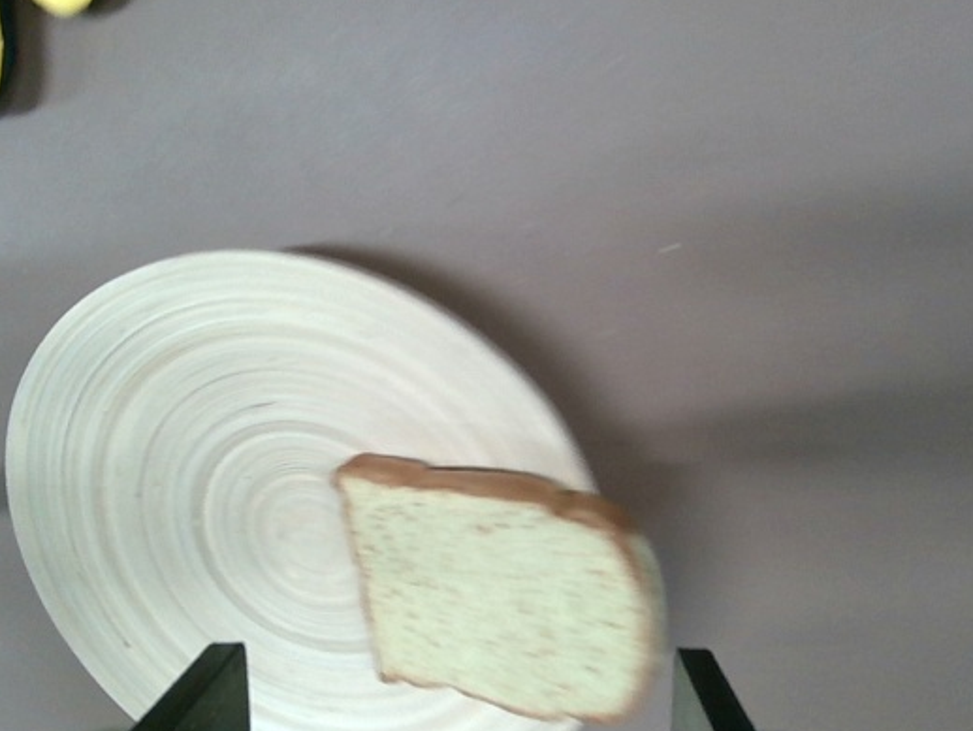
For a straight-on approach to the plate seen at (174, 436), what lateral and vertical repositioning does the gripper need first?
Getting the TCP in line with the plate seen at (174, 436) takes 0.154 meters left and 0.019 meters up.

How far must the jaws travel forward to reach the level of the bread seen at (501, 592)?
To be level with the bread seen at (501, 592), the gripper must still advance 0.128 meters.

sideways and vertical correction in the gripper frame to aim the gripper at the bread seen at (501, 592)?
The alignment correction needed for the bread seen at (501, 592) in the gripper frame is 0.007 meters right and 0.034 meters down.

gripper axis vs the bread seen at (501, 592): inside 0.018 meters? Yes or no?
No

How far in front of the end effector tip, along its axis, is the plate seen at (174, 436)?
The forward distance from the fingertips along the gripper's pointing direction to the plate seen at (174, 436) is 0.196 meters.

